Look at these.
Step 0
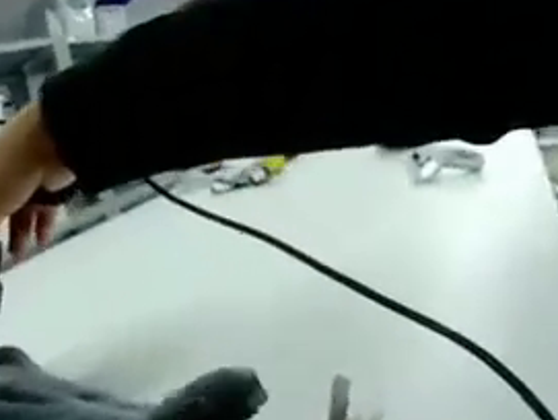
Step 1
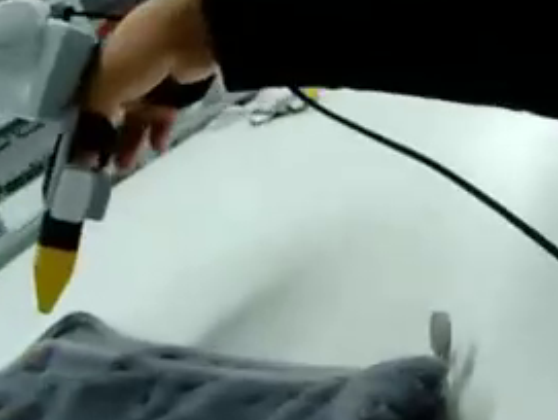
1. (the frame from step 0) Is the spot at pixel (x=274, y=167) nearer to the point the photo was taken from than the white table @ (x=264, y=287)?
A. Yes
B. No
B
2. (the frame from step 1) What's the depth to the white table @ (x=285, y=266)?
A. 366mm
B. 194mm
A
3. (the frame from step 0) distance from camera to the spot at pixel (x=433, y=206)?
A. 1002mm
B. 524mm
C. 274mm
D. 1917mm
B
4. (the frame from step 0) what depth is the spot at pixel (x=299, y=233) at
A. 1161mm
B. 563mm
B
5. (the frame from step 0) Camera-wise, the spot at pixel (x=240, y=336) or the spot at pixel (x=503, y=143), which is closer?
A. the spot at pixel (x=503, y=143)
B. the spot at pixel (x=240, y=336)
B
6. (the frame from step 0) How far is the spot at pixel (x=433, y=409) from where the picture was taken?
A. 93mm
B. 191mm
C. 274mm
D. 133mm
B
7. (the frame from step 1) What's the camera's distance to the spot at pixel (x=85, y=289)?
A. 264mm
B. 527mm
B
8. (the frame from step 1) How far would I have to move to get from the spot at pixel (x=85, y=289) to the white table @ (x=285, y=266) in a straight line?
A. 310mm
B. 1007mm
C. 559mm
A
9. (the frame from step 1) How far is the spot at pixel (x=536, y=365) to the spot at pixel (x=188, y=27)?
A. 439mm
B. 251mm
B
